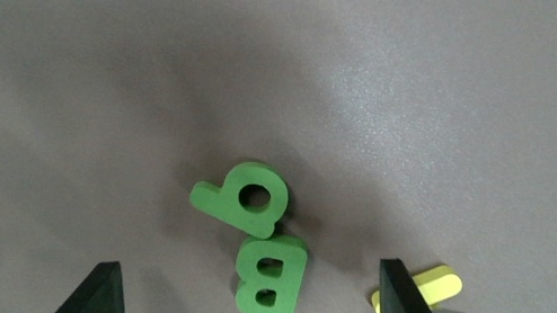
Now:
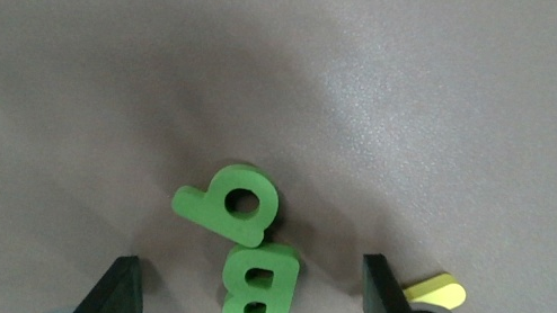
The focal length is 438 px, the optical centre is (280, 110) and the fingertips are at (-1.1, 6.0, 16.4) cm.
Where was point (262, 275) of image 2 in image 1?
[272, 264]
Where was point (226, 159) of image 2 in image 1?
[239, 156]
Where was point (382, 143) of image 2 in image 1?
[385, 143]
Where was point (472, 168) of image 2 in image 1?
[469, 167]
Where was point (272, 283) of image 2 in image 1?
[282, 272]
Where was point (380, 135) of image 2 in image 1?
[383, 136]
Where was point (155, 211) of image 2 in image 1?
[173, 204]
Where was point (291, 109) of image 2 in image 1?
[300, 111]
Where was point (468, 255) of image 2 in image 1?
[465, 248]
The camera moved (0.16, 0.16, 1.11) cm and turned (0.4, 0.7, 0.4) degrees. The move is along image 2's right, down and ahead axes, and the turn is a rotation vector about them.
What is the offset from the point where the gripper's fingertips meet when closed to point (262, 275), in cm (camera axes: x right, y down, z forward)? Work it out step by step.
Same point in image 1: (272, 264)
Lens distortion: small
Corrected for the turn = (272, 264) rotated by (-0.4, -0.7, -0.4) degrees = (268, 268)
Parallax in y = 268 − 275 = -7 px, too small to triangulate
Depth by eye ≈ 14.9 cm
Right of the camera = (x − centre x) × depth / focal length = (262 − 280) × 14.9 / 438 = -0.6 cm
Down from the camera = (y − centre y) × depth / focal length = (275 − 110) × 14.9 / 438 = 5.6 cm
From the fingertips = (right, down, depth) − fingertips = (-0.6, 5.6, 14.9) − (-1.1, 6.0, 16.4) = (0.5, -0.4, -1.5) cm
Between the fingers? yes
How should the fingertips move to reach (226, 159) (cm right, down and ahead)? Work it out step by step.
Same point in image 1: (239, 156)
Lens distortion: small
Corrected for the turn = (239, 156) rotated by (-0.4, -0.7, -0.4) degrees = (234, 159)
Parallax in x = 234 − 226 = 8 px, too small to triangulate
Depth by eye ≈ 14.6 cm
Right of the camera = (x − centre x) × depth / focal length = (226 − 280) × 14.6 / 438 = -1.8 cm
Down from the camera = (y − centre y) × depth / focal length = (159 − 110) × 14.6 / 438 = 1.6 cm
From the fingertips = (right, down, depth) − fingertips = (-1.8, 1.6, 14.6) − (-1.1, 6.0, 16.4) = (-0.7, -4.4, -1.8) cm
Between the fingers? no
